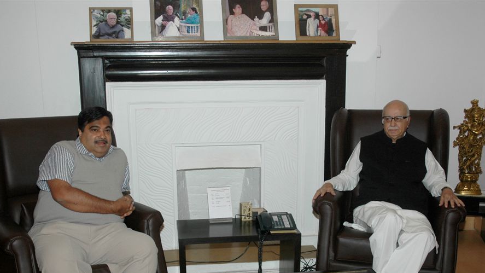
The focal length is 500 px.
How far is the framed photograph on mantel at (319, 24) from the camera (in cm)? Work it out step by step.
Edge pixels: (294, 21), (339, 21)
True size across the line of sight ≈ 32.3 cm
Size in the image = 339 − 294 = 45 px
Depth = focal length × true size / size in the image = 500 × 32.3 / 45 = 358.9 cm
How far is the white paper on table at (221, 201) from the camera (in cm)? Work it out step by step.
Edge pixels: (220, 186), (220, 219)
True size across the line of sight ≈ 21.5 cm
Size in the image = 219 − 186 = 33 px
Depth = focal length × true size / size in the image = 500 × 21.5 / 33 = 325.8 cm
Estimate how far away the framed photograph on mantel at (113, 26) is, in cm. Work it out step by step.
Edge pixels: (89, 24), (133, 24)
True size across the line of sight ≈ 29.9 cm
Size in the image = 133 − 89 = 44 px
Depth = focal length × true size / size in the image = 500 × 29.9 / 44 = 339.8 cm
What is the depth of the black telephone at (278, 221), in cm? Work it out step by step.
Edge pixels: (255, 222), (295, 222)
True size across the line of sight ≈ 24.4 cm
Size in the image = 295 − 255 = 40 px
Depth = focal length × true size / size in the image = 500 × 24.4 / 40 = 305.0 cm
